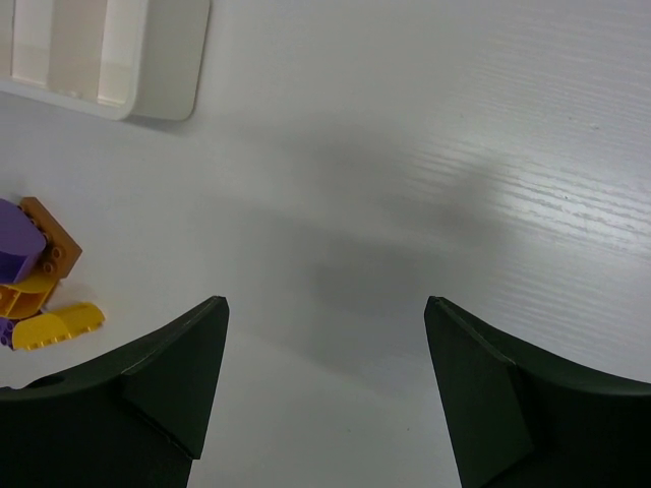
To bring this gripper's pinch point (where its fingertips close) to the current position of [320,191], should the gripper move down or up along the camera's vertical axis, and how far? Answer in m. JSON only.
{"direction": "up", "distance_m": 0.056}

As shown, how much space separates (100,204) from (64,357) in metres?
0.138

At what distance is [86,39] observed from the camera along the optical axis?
0.863ft

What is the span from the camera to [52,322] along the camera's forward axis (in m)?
0.290

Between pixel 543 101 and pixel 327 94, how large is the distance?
0.380 ft

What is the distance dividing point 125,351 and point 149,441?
0.022 meters

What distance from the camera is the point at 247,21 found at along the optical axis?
0.799 ft

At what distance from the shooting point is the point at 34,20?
0.293m

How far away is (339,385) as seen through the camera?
0.255 m

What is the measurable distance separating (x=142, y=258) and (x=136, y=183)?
0.055m

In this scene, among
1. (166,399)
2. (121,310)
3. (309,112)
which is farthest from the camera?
(121,310)

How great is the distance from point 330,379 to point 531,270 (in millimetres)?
137

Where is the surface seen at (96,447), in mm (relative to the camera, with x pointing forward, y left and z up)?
(65, 39, -33)

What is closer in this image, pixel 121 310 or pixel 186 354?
pixel 186 354

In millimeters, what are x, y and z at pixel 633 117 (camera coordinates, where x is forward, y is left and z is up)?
(188, -143, 62)

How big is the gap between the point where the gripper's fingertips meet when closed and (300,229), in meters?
0.108

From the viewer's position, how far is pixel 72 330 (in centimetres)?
29.0

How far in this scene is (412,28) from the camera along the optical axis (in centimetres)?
21.4

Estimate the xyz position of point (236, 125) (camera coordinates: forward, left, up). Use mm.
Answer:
(255, 62, 79)

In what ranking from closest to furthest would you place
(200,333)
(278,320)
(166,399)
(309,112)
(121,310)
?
1. (166,399)
2. (200,333)
3. (309,112)
4. (278,320)
5. (121,310)

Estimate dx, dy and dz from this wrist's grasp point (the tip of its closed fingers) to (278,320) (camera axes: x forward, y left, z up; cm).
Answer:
(11.5, 3.3, -2.6)

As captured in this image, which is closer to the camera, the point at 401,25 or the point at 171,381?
the point at 171,381

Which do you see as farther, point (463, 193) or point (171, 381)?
point (463, 193)

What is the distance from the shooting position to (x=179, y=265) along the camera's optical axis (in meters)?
0.283

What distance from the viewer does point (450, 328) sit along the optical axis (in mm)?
122

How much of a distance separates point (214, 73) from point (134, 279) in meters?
0.159

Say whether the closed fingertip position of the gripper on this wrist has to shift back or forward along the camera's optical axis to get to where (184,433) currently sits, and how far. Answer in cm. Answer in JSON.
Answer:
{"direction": "back", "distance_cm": 4.4}
